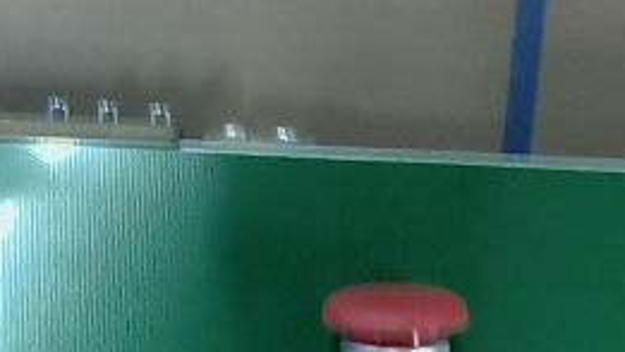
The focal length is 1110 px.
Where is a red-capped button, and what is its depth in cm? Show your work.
Pixel: (372, 312)
Edges: (324, 314), (468, 314)
Span in pixels = 468 - 324 = 144 px
Physical span: about 4.0 cm
Depth = focal length * physical span / span in pixels = 1110 * 4.0 / 144 = 30.8 cm
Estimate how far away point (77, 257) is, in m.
0.314
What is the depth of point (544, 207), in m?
0.315
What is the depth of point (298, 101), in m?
0.376
